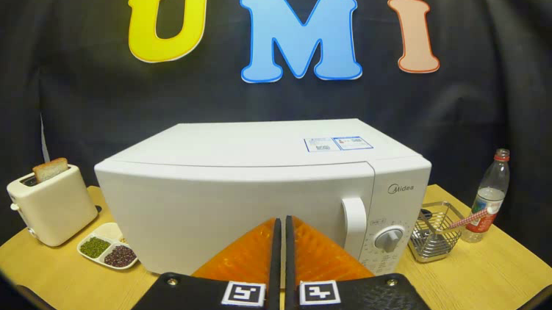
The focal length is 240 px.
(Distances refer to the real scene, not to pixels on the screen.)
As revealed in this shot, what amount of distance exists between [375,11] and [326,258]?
72.5 cm

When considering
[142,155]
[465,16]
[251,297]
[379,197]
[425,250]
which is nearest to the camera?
[251,297]

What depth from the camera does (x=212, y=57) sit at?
0.581m

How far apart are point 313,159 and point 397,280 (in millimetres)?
179

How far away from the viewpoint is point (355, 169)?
214mm

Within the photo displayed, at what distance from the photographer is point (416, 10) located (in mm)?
515

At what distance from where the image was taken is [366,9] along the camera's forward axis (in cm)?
52.9

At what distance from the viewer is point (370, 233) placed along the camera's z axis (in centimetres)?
24.1

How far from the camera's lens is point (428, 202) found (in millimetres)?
477

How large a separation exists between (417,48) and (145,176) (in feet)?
2.435

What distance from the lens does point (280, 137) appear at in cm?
33.1

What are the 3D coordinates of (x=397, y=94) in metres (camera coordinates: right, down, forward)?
(0.341, -0.187, 0.595)

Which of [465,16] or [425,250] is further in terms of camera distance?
[465,16]

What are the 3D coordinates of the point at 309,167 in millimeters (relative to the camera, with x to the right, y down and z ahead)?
(32, 13, 225)

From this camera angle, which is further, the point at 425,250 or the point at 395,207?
the point at 425,250

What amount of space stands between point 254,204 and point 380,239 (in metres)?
0.151

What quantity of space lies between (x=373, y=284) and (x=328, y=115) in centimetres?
58.9

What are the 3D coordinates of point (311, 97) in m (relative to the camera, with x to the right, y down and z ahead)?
(0.093, -0.173, 0.611)

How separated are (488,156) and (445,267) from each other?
0.544 meters

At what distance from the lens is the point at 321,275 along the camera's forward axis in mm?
89

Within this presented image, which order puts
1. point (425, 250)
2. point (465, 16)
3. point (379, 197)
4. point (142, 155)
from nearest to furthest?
point (379, 197), point (142, 155), point (425, 250), point (465, 16)

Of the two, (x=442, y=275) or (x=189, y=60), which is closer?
(x=442, y=275)

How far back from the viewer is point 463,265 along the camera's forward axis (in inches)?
10.74
